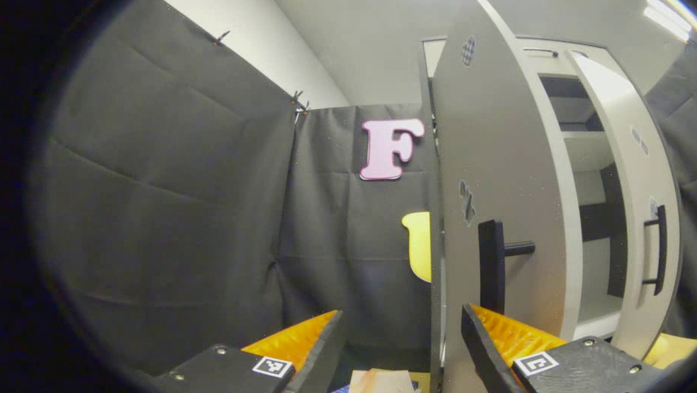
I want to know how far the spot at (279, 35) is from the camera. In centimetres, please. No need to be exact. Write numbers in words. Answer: One hundred seventy-two centimetres.
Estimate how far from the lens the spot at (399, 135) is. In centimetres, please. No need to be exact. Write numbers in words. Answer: One hundred nineteen centimetres.
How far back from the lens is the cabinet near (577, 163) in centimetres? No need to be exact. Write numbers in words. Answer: Thirty-seven centimetres.
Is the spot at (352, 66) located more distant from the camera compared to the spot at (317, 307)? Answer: Yes.
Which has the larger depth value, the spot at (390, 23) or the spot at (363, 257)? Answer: The spot at (390, 23).
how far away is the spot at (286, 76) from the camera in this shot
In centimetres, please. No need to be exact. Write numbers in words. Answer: One hundred eighty-seven centimetres.
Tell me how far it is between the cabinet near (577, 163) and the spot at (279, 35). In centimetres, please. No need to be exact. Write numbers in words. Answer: Two hundred forty-three centimetres.
